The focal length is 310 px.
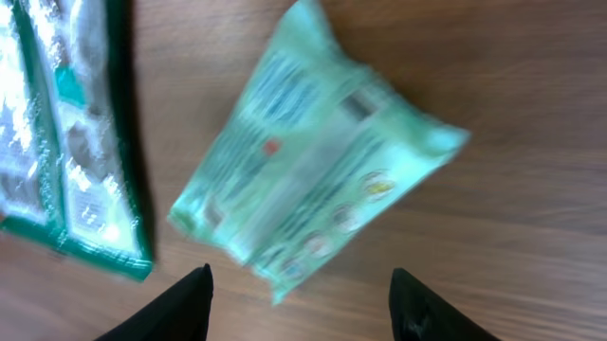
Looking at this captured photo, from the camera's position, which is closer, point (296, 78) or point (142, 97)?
point (296, 78)

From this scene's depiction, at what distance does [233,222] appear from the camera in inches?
5.45

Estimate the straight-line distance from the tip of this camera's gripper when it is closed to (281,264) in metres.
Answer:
0.043

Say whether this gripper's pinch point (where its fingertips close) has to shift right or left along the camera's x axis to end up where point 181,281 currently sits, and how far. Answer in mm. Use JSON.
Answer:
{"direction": "left", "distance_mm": 31}

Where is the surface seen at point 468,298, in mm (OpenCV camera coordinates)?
(79, 61, 144)

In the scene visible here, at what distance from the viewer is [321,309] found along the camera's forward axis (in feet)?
0.593

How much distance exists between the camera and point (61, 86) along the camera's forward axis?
0.578ft

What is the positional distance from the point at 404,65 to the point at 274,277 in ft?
0.348

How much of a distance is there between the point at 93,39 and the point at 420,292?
182 mm

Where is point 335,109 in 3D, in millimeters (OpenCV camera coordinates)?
(12, -22, 110)

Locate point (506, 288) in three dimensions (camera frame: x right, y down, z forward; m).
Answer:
(0.092, 0.053, 0.135)

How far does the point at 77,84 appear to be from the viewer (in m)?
0.167

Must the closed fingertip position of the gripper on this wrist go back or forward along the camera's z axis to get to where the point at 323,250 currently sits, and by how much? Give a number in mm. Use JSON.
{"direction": "forward", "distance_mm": 34}

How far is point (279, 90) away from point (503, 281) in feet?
0.418

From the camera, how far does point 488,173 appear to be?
121mm

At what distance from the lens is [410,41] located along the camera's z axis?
115 millimetres

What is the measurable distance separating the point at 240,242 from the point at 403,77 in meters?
0.099

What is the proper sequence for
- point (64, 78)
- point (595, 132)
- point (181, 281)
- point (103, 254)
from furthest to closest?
1. point (103, 254)
2. point (64, 78)
3. point (595, 132)
4. point (181, 281)

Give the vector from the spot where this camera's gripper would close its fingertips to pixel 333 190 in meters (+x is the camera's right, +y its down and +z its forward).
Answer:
(0.013, -0.027, 0.023)

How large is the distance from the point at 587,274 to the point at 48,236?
32.6 cm

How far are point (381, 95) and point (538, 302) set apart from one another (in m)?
0.115

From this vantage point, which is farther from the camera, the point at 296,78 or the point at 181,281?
the point at 296,78

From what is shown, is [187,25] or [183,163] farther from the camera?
[183,163]

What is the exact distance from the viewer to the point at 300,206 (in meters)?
0.123

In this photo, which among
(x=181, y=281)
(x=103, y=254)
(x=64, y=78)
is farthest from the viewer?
(x=103, y=254)

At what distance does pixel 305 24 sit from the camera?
114 mm

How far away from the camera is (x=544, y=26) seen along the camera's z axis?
9.9 cm
